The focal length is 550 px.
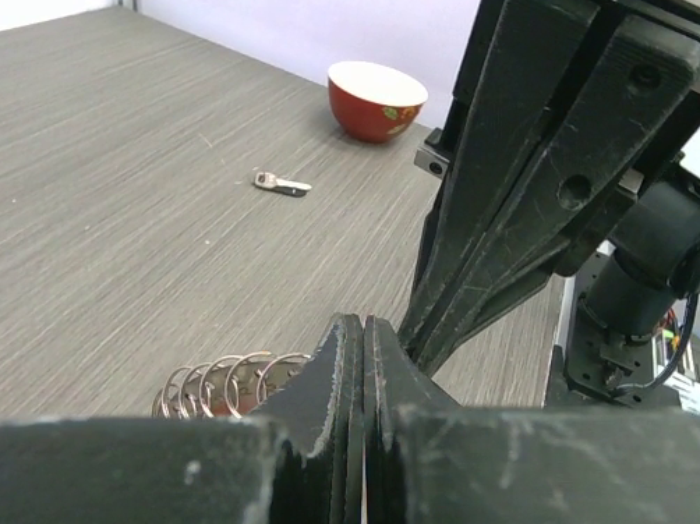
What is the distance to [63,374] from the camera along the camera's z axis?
330 mm

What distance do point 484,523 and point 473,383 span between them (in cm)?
37.5

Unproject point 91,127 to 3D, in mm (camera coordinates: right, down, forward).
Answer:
(-251, -131, 541)

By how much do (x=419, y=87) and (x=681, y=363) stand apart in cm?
40.4

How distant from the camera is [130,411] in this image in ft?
1.050

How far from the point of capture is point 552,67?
0.137 m

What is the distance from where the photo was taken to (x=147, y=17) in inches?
31.16

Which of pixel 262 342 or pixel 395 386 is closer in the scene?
pixel 395 386

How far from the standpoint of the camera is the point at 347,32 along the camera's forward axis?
72.9 cm

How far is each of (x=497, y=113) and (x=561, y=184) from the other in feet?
0.086

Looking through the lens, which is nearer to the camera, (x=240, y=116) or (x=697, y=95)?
(x=697, y=95)

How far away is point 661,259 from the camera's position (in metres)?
0.379

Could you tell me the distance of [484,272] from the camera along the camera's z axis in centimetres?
15.7

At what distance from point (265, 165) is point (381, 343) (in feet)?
1.508

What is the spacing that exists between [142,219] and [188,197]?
0.165 feet

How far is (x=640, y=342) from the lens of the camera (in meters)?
0.440

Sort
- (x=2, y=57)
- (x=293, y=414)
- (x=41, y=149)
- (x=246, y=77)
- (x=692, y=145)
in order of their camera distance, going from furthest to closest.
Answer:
(x=246, y=77) → (x=2, y=57) → (x=41, y=149) → (x=692, y=145) → (x=293, y=414)

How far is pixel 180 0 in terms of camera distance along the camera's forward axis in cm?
81.3

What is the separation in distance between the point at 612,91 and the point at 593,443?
12.3 centimetres

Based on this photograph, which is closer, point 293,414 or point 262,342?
point 293,414

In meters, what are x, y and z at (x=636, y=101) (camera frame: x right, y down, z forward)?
(0.071, -0.040, 0.131)

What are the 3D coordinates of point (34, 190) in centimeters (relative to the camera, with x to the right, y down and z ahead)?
(-25.5, -5.8, 45.2)

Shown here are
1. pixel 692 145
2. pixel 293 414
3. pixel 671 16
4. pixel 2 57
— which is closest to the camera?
pixel 293 414
